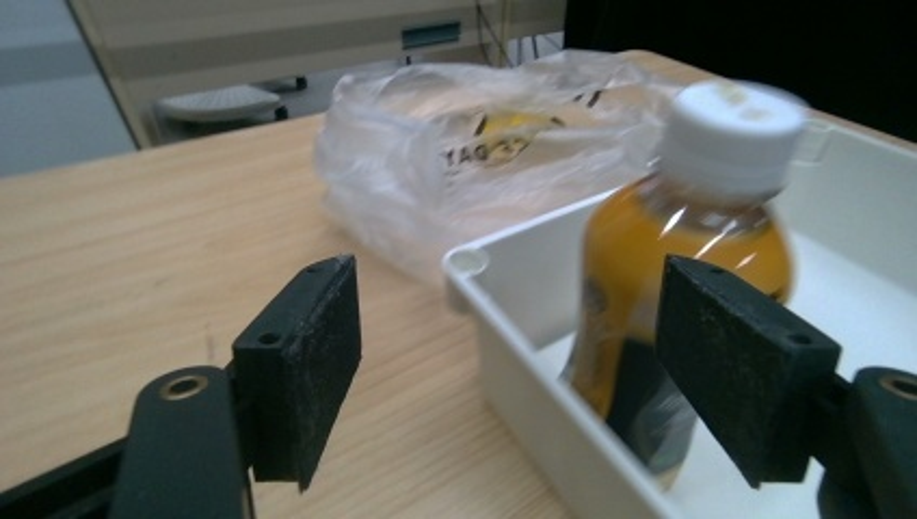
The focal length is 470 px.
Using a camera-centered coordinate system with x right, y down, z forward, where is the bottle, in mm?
66, -13, 134
